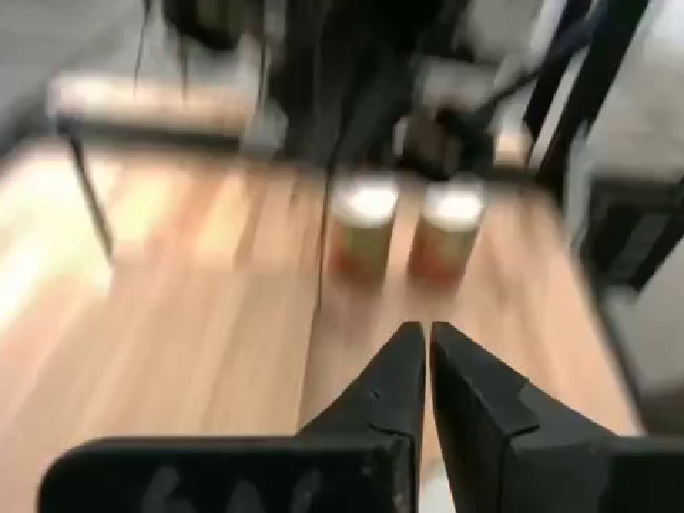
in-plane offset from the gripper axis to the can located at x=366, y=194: 2.9 cm to the left; 3.9 cm down
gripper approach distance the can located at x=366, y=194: 35.7 cm
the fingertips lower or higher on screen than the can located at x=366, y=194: lower
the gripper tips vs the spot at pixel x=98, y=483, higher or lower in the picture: higher
